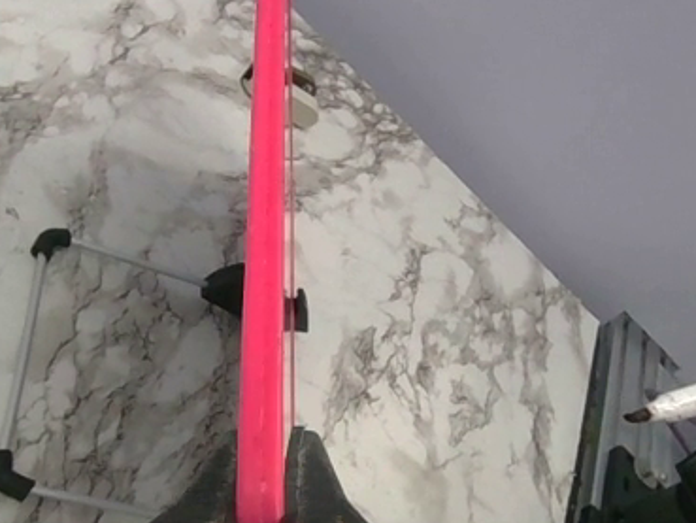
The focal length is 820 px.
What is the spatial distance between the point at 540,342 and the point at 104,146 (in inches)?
16.83

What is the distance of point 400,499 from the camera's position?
1.649 ft

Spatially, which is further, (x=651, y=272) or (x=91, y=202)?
(x=651, y=272)

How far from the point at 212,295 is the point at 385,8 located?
0.44 metres

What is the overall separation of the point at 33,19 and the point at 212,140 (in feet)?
0.46

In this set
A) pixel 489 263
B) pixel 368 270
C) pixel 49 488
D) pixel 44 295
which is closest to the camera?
pixel 49 488

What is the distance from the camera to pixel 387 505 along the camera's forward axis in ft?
1.61

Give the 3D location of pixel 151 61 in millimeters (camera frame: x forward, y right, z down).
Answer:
(610, -145, -145)

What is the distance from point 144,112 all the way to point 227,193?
78 mm

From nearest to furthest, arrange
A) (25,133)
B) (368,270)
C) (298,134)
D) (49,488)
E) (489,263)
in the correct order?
(49,488), (25,133), (368,270), (298,134), (489,263)

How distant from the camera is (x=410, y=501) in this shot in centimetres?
50.6

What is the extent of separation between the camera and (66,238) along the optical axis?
1.467 ft

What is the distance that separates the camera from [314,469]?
0.12m

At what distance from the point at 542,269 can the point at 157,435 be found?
52.7 centimetres

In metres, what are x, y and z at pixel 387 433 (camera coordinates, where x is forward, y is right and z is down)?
(0.532, 0.026, 0.113)

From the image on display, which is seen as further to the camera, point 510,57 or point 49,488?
point 510,57

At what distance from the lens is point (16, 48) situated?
521mm

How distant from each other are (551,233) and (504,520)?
0.39 m

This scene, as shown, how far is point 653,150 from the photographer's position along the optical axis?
801mm

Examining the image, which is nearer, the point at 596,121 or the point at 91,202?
the point at 91,202

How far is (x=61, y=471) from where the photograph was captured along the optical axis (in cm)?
36.5

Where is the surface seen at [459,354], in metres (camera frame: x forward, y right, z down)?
(0.648, 0.087, 0.074)

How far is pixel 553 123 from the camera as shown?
0.82m
